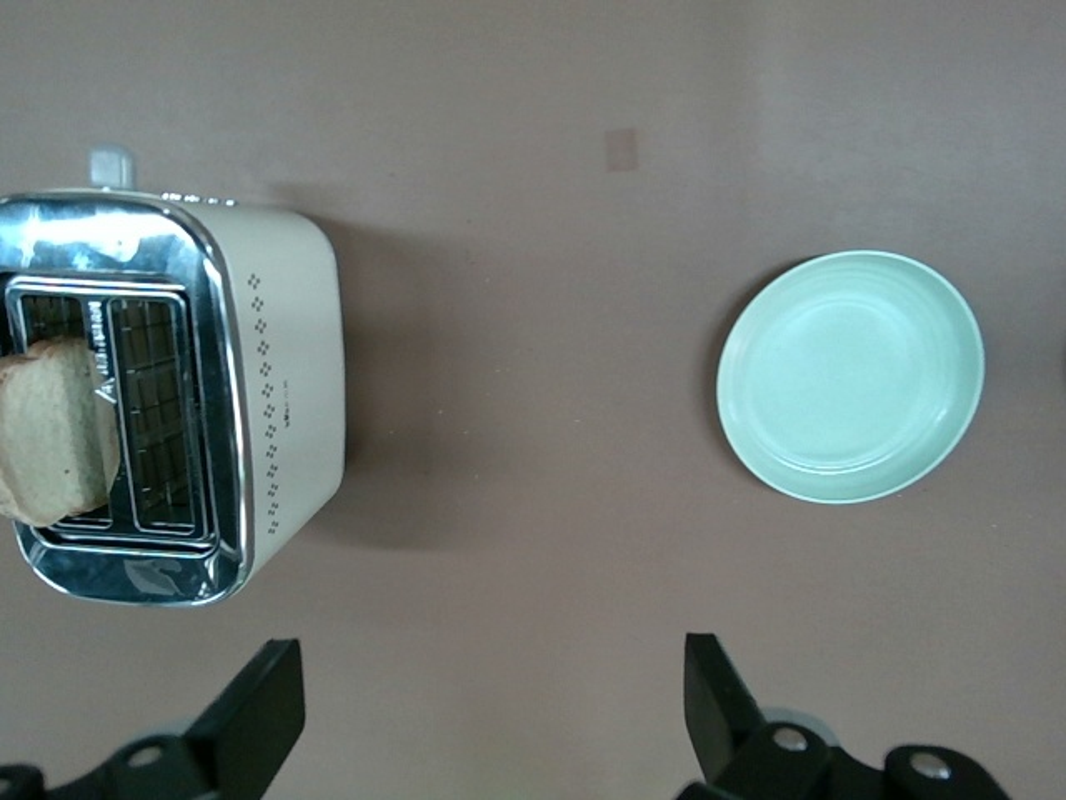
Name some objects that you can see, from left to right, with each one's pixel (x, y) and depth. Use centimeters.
1. bread slice: [59, 439]; 36.5 cm
2. silver toaster: [212, 327]; 35.2 cm
3. mint green plate: [850, 377]; 50.5 cm

